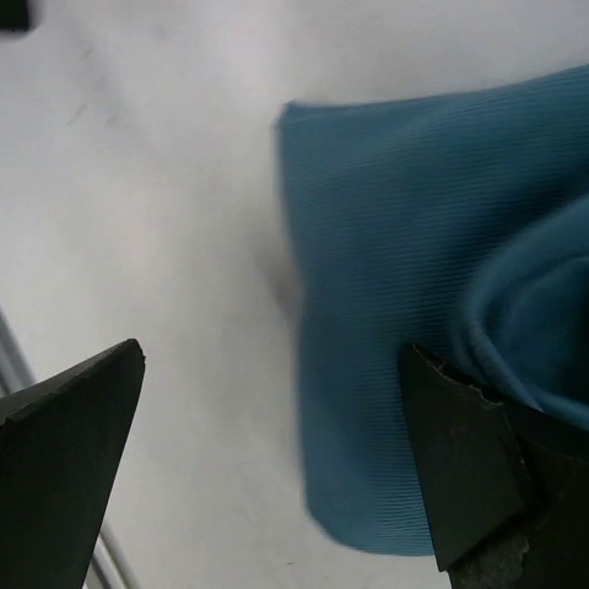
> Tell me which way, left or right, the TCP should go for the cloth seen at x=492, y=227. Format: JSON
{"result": "right"}
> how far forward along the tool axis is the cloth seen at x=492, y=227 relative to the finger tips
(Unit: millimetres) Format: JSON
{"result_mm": 23}
